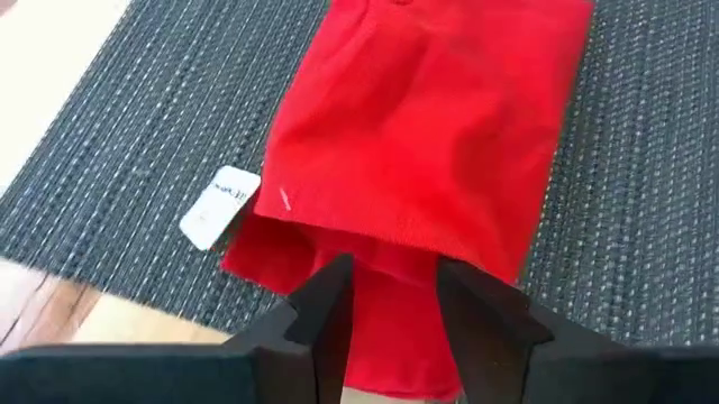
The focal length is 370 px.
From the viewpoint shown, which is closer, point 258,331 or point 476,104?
point 258,331

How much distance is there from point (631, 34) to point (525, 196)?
158 mm

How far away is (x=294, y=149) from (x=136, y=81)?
12.4 cm

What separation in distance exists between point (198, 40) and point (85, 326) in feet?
0.50

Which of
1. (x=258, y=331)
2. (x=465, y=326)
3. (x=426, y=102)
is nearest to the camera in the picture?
(x=258, y=331)

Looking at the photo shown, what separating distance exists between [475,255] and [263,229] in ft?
0.29

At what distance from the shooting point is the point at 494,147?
0.15m

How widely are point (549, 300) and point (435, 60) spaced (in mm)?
123

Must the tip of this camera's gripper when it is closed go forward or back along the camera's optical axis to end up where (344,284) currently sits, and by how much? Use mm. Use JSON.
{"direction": "back", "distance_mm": 26}

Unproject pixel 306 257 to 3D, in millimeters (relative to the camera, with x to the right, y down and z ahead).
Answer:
(-25, 23, 160)

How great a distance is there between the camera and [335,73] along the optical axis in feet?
0.45

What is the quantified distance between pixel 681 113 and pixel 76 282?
0.33 m

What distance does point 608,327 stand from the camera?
0.560 feet

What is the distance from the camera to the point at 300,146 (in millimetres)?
128

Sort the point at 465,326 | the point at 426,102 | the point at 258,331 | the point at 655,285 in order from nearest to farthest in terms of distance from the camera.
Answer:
the point at 258,331 < the point at 465,326 < the point at 426,102 < the point at 655,285

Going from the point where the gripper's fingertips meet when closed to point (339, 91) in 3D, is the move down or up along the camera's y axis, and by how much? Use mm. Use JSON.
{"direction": "up", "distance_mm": 61}

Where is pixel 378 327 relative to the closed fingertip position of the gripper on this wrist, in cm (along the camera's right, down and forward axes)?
(-0.4, 3.2, 4.3)

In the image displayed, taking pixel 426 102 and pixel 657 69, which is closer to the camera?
pixel 426 102

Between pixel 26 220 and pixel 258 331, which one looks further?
pixel 26 220

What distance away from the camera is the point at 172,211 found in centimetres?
17.3

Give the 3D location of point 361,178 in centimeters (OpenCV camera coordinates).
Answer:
(0.0, -0.9, 12.5)

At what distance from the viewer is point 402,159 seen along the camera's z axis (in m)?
0.13

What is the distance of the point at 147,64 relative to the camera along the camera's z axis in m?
0.19

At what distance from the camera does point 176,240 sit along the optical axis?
17.0 cm

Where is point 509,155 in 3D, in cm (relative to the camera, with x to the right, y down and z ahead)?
(6.0, -2.0, 14.8)

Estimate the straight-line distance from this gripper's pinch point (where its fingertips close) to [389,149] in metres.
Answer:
0.04

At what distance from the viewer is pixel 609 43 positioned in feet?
0.70
